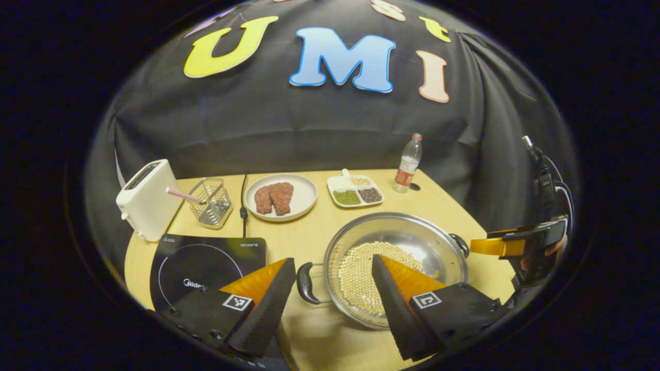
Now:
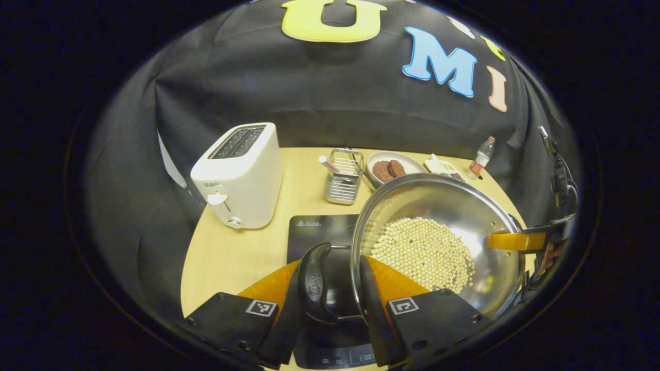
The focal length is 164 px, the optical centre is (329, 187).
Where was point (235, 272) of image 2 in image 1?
hidden
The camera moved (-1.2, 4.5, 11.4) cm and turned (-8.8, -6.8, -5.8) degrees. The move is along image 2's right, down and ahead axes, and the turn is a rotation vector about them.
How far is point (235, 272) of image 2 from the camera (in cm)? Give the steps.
In image 1: hidden, so can't triangulate
Depth by eye ≈ 23.2 cm
